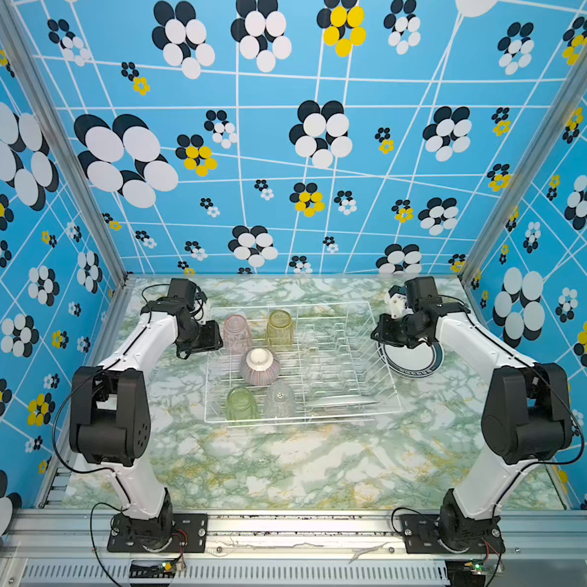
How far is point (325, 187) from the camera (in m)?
1.018
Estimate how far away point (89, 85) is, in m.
0.814
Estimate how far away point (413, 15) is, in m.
0.728
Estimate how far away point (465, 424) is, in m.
0.897
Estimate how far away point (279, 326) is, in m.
0.957
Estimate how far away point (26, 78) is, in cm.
77.0
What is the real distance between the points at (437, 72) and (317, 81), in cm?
26.6
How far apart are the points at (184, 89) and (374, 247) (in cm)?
72.0
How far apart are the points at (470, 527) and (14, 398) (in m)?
0.938
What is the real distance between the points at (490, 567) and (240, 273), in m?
1.004
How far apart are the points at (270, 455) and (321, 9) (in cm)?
96.1
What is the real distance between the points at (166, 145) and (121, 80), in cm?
16.3
